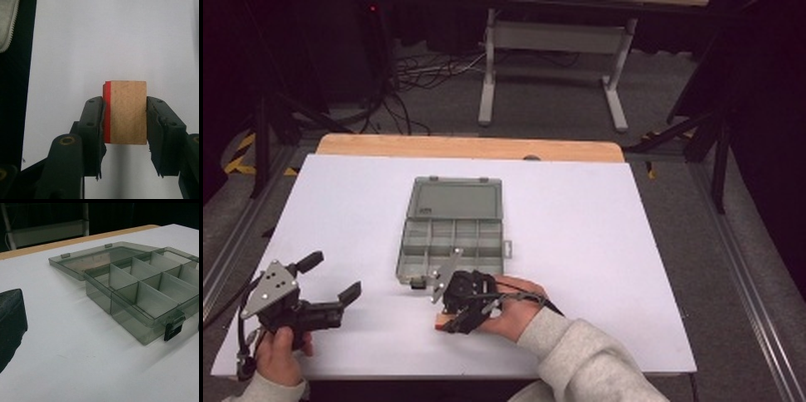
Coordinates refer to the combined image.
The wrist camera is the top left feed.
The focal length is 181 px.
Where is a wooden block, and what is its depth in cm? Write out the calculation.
Pixel: (124, 112)
Opposite edges: (124, 80), (124, 143)
Size in pixels = 143 - 80 = 63 px
True size ~ 3.0 cm
Depth = focal length * true size / size in pixels = 181 * 3.0 / 63 = 8.6 cm
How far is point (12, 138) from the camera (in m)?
0.199
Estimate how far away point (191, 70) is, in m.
0.141
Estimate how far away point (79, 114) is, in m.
0.140
